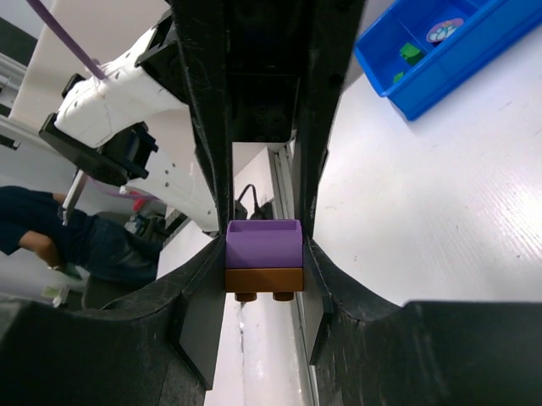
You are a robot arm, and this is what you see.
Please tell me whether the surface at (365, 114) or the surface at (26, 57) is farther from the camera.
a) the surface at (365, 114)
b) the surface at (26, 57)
b
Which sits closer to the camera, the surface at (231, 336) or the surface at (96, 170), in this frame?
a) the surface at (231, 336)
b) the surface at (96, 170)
b
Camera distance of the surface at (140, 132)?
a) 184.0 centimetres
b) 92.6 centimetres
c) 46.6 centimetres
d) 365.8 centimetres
c
